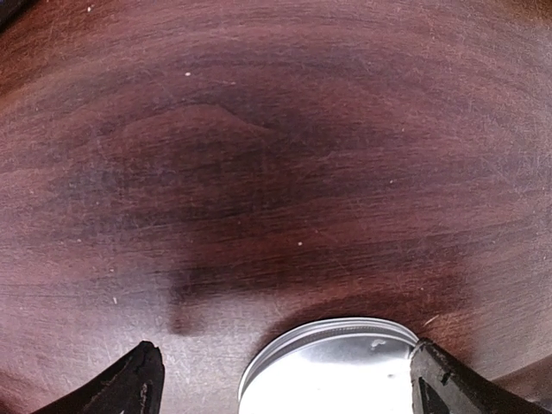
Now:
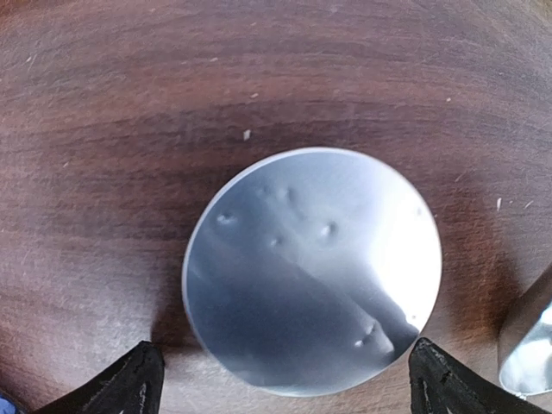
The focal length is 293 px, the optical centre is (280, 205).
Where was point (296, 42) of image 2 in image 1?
[132, 216]
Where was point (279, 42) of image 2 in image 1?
[119, 218]
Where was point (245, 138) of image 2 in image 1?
[115, 302]
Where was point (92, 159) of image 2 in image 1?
[34, 306]
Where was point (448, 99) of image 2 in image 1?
[302, 241]
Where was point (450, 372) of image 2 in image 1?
on the gripper
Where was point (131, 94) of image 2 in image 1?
[41, 265]
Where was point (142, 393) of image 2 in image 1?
on the gripper
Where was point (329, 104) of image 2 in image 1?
[169, 273]
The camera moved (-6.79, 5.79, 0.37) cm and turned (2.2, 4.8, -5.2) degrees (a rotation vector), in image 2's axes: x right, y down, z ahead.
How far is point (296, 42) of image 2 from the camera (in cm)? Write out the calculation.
Match in image 1: (132, 216)
Lens distortion: too large to triangulate
Depth by eye ≈ 8.9 cm
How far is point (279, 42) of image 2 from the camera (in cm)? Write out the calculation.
Match in image 1: (119, 218)
Lens distortion: too large to triangulate
Depth by eye ≈ 8.8 cm
